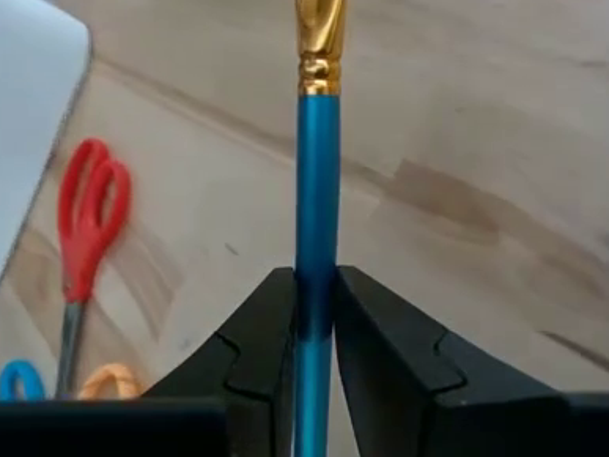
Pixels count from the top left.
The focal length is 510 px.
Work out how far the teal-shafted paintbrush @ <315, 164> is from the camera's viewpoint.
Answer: About 9.8 centimeters
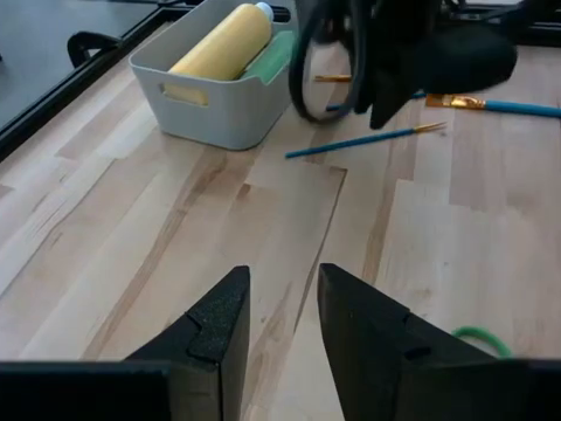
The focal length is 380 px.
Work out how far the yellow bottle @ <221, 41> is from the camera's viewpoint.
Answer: About 37.4 centimeters
